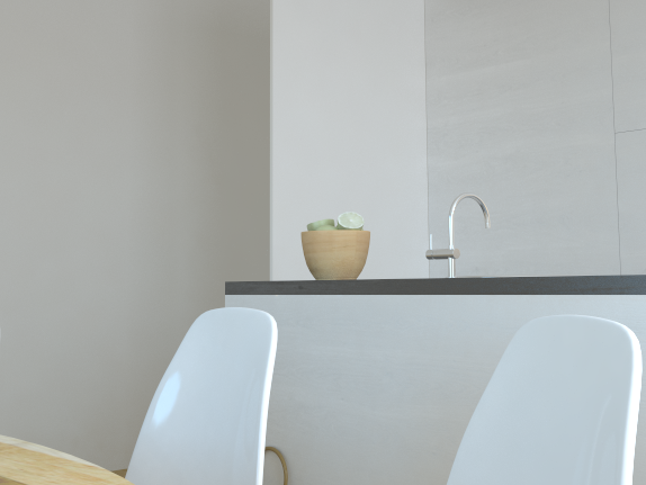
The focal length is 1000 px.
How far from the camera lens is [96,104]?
5295 mm

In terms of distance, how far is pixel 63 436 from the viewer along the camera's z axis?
16.9 feet

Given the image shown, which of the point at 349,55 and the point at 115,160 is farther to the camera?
the point at 115,160

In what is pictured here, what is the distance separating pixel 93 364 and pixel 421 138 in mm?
2032

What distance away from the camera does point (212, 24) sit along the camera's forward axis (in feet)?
18.9

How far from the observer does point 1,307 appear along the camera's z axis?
4955mm

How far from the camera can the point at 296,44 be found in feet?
14.5

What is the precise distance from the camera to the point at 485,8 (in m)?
4.66

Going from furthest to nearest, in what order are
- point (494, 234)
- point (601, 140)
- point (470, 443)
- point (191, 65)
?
point (191, 65)
point (494, 234)
point (601, 140)
point (470, 443)

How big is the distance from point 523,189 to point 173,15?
2.34m

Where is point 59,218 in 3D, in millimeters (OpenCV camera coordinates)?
(-1332, -125, 5149)

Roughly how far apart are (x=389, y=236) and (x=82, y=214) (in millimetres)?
1632

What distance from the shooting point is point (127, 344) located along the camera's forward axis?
538 cm

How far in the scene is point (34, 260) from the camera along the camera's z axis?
199 inches

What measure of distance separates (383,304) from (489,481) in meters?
1.29

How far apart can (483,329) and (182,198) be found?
355cm

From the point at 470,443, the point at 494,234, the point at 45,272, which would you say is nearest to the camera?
the point at 470,443

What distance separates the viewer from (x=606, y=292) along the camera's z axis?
2.04 meters

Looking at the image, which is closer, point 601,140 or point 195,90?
point 601,140

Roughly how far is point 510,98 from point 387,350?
2314 millimetres

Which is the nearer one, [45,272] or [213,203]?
[45,272]

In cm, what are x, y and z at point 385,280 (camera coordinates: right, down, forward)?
(16, 10, 255)

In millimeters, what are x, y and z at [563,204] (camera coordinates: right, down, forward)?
(1050, -166, 4301)
